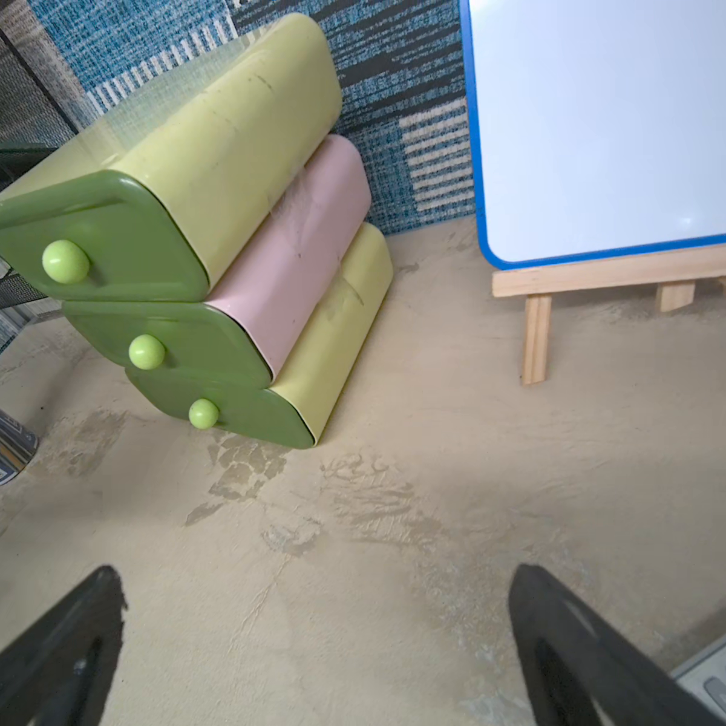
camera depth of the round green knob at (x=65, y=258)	23.6 cm
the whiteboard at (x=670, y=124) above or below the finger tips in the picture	Above
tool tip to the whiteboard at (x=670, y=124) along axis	17.1 cm
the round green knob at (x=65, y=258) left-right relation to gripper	Left
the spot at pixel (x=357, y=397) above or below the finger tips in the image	Above
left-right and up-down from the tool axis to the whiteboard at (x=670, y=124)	Right: 17.5 cm / up: 9.5 cm
